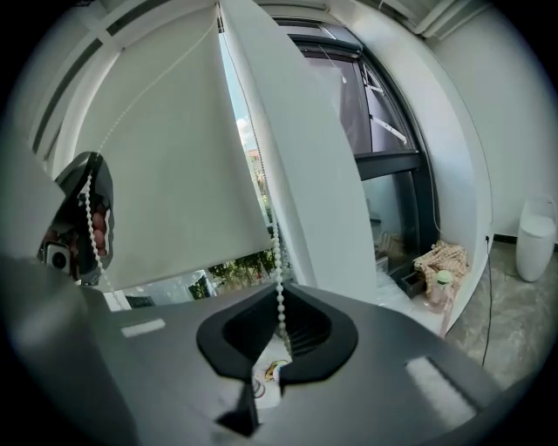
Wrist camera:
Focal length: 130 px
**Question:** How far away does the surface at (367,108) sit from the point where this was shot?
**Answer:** Depth: 0.670 m.

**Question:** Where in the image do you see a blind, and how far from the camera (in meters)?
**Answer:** (173,174), 0.259 m

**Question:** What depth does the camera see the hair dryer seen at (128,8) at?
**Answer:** No hair dryer in view, so I can't say.

